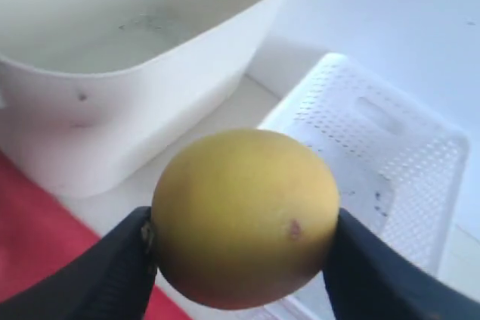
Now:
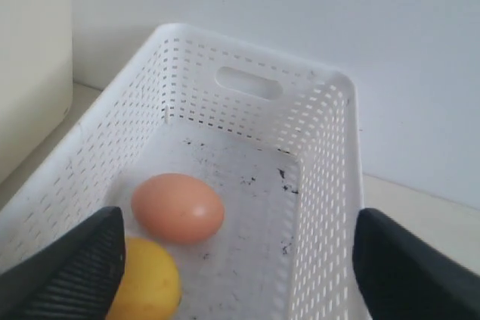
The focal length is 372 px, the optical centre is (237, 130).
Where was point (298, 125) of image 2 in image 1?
[407, 162]
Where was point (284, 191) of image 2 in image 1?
[375, 210]
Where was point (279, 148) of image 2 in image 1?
[381, 174]
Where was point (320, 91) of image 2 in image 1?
[438, 142]
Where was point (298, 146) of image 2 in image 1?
[400, 178]
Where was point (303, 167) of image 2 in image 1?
[397, 196]
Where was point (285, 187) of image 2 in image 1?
[376, 208]
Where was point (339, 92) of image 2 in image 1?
[455, 149]
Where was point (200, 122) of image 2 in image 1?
[323, 131]
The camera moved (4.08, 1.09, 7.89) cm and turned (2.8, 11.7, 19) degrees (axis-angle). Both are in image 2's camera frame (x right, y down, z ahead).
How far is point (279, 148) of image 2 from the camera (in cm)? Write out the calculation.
Same point in image 1: (381, 174)
Lens distortion: small
Corrected for the turn = (381, 174) rotated by (-2.8, -11.7, -19) degrees = (309, 154)
Disparity in x = 309 − 279 = 30 px
Pixels from centre = 309 − 237 = 72 px
Depth = (focal length × move right − pixels from centre × move ahead) ÷ disparity = (372 × 4.08 − 72 × 7.89) ÷ 30 = (1517.76 − 568.08) ÷ 30 = 949.68 ÷ 30 = 31.7 cm
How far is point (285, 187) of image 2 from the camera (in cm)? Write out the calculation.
Same point in image 1: (376, 208)
Lens distortion: small
Corrected for the turn = (376, 208) rotated by (-2.8, -11.7, -19) degrees = (316, 187)
Disparity in x = 316 − 285 = 31 px
Pixels from centre = 316 − 237 = 79 px
Depth = (focal length × move right − pixels from centre × move ahead) ÷ disparity = (372 × 4.08 − 79 × 7.89) ÷ 31 = (1517.76 − 623.31) ÷ 31 = 894.45 ÷ 31 = 28.9 cm
